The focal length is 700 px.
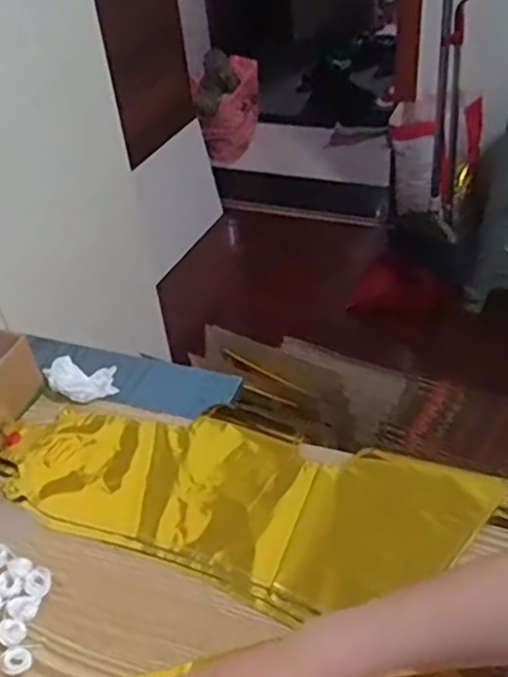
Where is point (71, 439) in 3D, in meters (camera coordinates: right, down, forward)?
(-0.168, 0.093, 0.638)

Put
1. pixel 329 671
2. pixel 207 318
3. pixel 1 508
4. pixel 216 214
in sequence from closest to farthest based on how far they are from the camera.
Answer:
pixel 329 671 → pixel 1 508 → pixel 207 318 → pixel 216 214

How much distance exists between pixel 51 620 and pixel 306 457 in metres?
0.247

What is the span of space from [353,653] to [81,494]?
0.284 metres

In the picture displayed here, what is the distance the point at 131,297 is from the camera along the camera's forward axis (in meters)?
1.679

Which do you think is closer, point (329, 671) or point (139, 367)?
point (329, 671)

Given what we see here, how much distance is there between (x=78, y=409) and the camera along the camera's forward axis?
678mm

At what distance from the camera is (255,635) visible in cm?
50.0

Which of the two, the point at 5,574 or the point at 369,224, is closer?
the point at 5,574

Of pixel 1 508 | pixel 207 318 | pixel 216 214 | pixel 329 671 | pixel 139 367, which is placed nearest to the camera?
pixel 329 671

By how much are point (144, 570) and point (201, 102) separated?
2.536 metres

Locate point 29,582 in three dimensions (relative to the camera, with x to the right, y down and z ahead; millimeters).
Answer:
(-173, 188, 530)

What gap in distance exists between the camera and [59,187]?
4.903 ft

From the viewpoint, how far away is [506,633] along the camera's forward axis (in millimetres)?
413

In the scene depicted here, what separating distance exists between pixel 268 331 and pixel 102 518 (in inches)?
68.12

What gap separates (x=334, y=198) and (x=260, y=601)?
2377mm

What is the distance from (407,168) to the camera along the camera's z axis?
7.020 ft

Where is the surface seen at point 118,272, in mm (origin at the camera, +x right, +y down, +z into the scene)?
(-316, -154, 1632)

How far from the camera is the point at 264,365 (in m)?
0.873

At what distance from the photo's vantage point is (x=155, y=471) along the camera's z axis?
60.8cm

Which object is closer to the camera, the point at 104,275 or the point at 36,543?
the point at 36,543

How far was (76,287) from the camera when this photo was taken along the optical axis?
161.4cm

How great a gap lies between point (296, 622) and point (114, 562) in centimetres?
15.3
